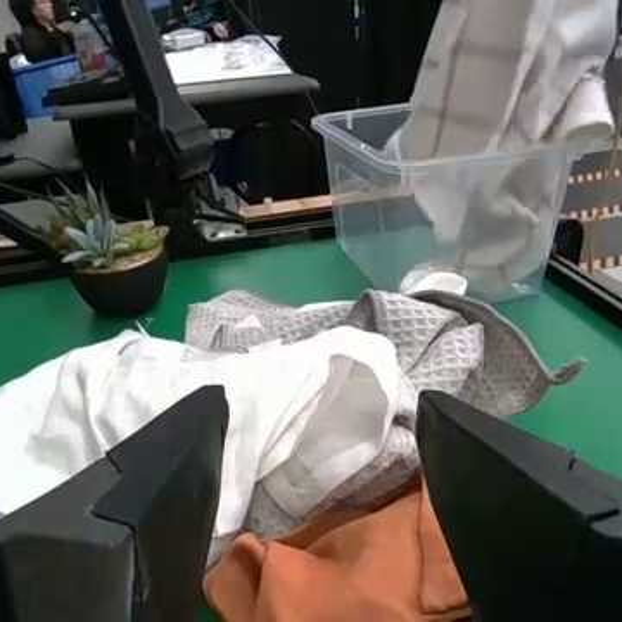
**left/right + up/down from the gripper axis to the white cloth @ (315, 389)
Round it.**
1cm right / 6cm down

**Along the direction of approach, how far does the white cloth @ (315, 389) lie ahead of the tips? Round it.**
Around 12cm

